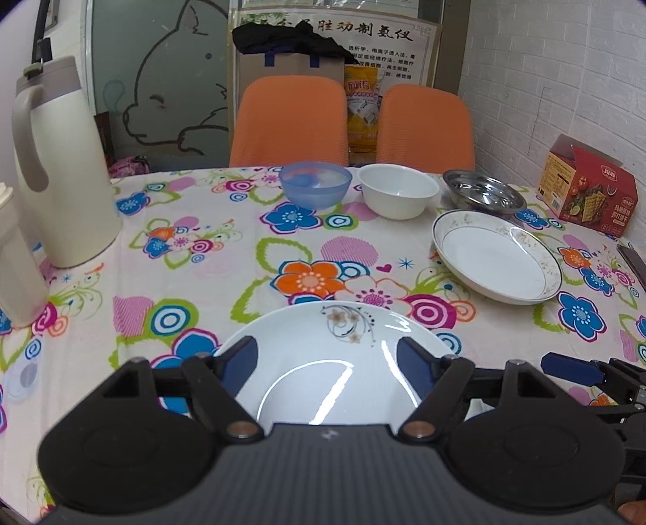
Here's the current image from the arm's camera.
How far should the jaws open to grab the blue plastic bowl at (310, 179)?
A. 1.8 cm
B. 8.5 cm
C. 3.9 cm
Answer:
B. 8.5 cm
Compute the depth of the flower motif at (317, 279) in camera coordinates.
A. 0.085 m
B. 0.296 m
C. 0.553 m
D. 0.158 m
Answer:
B. 0.296 m
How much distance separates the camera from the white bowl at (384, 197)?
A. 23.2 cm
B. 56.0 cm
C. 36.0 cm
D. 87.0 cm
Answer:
C. 36.0 cm
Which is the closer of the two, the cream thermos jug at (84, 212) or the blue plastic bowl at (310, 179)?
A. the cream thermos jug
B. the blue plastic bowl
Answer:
A. the cream thermos jug
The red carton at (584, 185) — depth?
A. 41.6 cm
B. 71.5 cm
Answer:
A. 41.6 cm
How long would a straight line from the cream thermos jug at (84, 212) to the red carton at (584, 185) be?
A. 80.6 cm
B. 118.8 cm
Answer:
A. 80.6 cm
